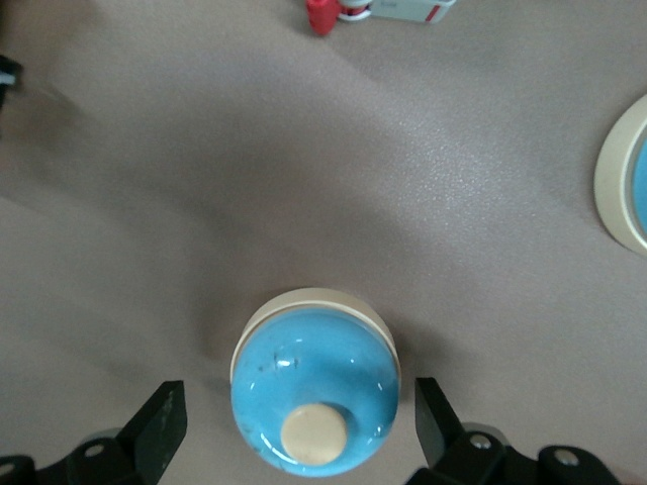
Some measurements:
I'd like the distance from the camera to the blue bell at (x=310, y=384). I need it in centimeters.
Around 11.8 cm

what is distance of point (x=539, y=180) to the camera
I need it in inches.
Around 5.4 in

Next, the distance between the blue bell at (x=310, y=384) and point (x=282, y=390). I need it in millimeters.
Around 9 mm

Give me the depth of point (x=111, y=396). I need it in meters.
Around 0.160 m

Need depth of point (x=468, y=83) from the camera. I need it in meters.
Around 0.132 m

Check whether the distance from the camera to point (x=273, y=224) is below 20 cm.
Yes

